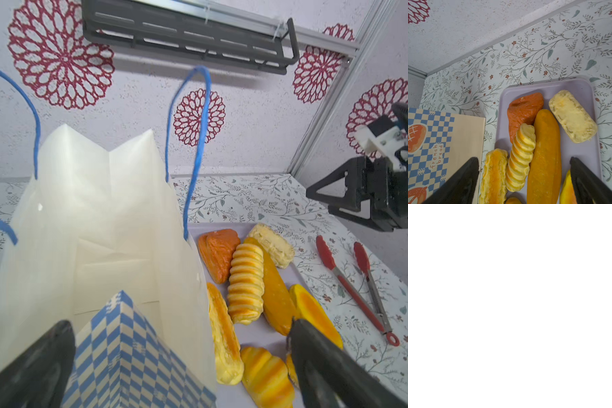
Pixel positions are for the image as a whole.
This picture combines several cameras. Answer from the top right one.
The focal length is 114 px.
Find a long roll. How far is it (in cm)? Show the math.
Location: (546, 144)
Edge pixels: (533, 156), (561, 158)
Size in pixels = √((561 − 533)² + (158 − 156)²) = 28 px
True size ≈ 5.7 cm
Distance = focal length × true size / size in pixels = 114 × 5.7 / 28 = 23.2 cm
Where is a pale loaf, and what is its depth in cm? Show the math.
Location: (572, 116)
Edge pixels: (561, 125), (583, 108)
Size in pixels = √((583 − 561)² + (125 − 108)²) = 28 px
True size ≈ 5.4 cm
Distance = focal length × true size / size in pixels = 114 × 5.4 / 28 = 22.0 cm
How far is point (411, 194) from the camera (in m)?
0.221
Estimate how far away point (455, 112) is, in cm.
48.0
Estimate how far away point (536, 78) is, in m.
0.352
